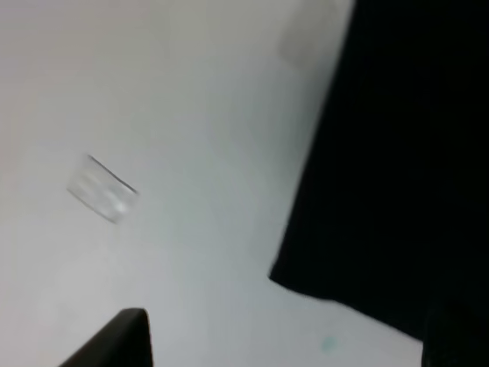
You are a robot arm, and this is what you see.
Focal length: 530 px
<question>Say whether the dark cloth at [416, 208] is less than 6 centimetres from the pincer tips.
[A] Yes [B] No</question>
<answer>[B]</answer>
